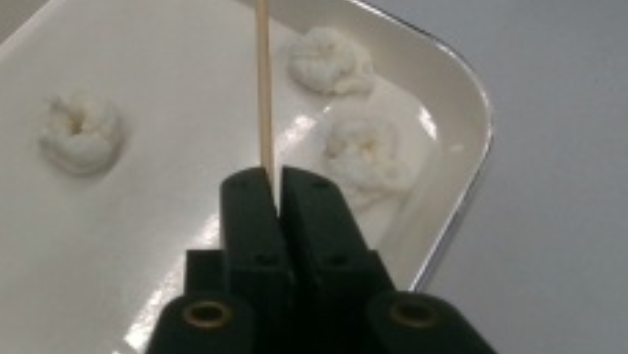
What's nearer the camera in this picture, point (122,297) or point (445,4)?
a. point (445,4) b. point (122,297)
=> b
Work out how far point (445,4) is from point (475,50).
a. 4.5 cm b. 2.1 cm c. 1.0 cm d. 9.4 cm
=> b
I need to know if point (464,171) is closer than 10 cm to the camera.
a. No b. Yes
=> a
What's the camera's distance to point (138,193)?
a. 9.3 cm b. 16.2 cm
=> b
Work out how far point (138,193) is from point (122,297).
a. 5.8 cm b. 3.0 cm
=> b
